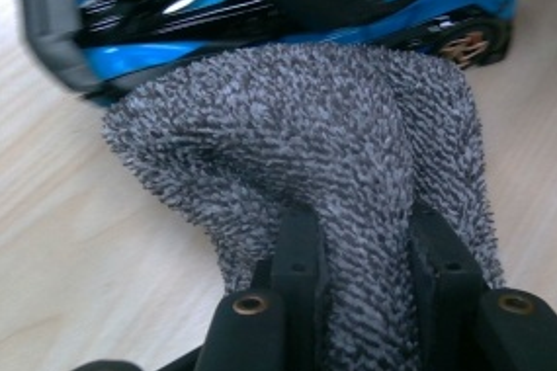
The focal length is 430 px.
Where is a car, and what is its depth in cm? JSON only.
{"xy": [276, 10], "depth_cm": 11.7}
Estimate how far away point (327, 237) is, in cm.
8.0
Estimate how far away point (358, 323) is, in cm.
7.2
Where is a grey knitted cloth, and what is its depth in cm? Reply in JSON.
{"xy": [315, 143], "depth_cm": 8.2}
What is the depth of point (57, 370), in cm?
11.0
